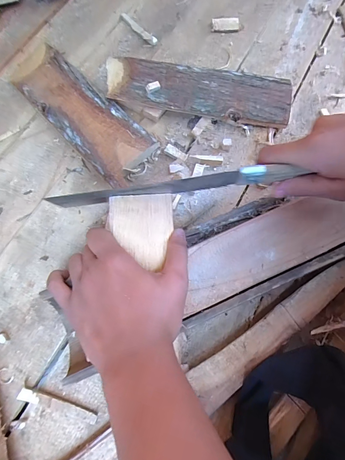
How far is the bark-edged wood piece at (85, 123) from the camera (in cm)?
38.1
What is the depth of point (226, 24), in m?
0.428
